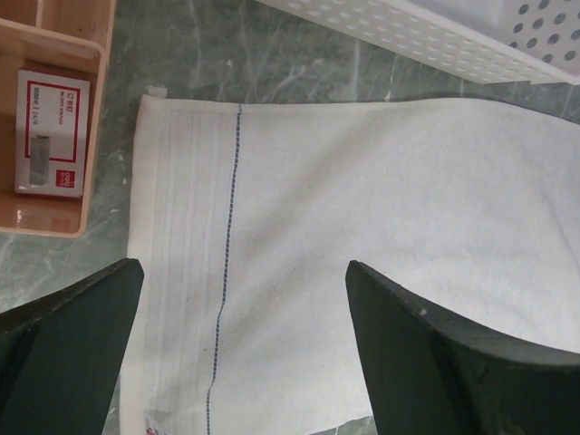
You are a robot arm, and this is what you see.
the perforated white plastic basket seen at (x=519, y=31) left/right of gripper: right
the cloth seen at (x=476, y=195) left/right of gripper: right
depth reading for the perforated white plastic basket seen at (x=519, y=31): 0.312 m
